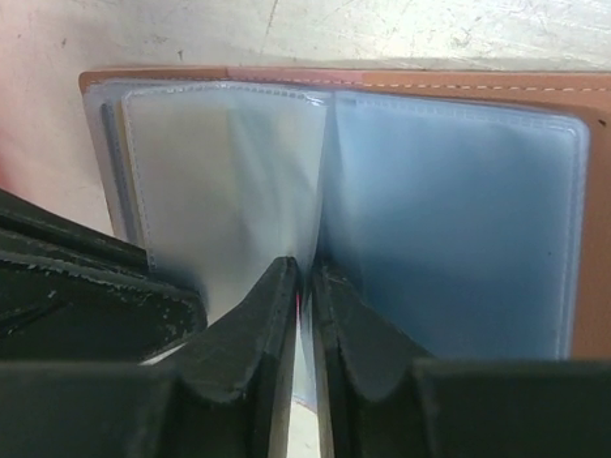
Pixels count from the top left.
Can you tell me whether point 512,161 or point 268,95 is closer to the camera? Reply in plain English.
Looking at point 512,161 and point 268,95, the camera sits closer to point 512,161.
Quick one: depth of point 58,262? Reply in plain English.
The distance between the lens and point 58,262 is 0.126 meters.
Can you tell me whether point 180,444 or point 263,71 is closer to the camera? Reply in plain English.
From the camera's viewpoint, the closer of point 180,444 and point 263,71 is point 180,444.
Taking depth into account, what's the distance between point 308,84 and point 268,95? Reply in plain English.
The estimated distance from point 268,95 to point 308,84 is 0.010 meters.
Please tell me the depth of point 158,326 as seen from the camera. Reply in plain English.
The distance from the camera to point 158,326 is 0.144 meters.
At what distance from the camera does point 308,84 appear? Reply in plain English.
From the viewpoint of this photo, point 308,84 is 0.132 meters away.
